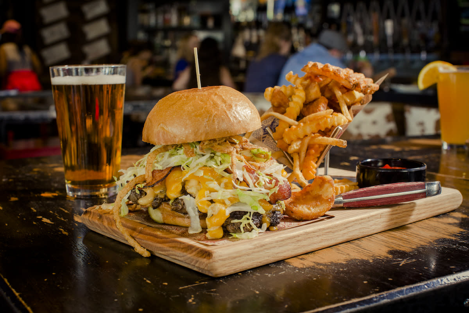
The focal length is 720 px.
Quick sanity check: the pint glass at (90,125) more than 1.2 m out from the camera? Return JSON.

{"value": false}

